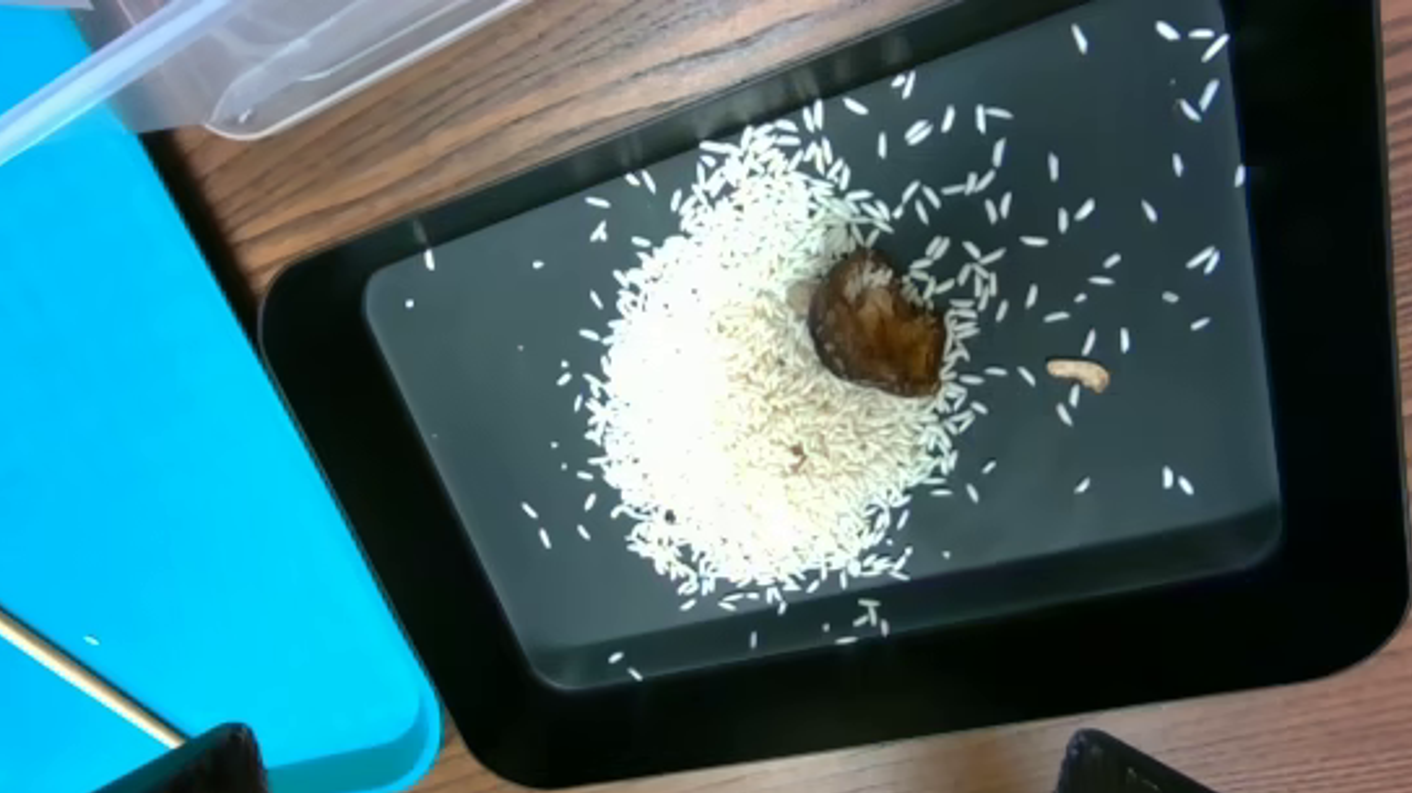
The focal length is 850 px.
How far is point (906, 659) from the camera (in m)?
0.276
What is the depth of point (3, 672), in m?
0.374
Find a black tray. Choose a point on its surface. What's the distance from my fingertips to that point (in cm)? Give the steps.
Where the fingertips would meet: at (653, 774), depth ≈ 9.5 cm
Black tray: at (1135, 594), depth ≈ 25.8 cm
Ahead = object depth - fingertip depth = 25.8 - 9.5 = 16.3 cm
Right of the fingertips ≈ 14.8 cm
Down from the fingertips ≈ 0.5 cm
Total distance = √(ahead² + right² + down²) = √(16.3² + 14.8² + 0.5²) = 22.0 cm
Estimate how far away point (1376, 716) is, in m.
0.261
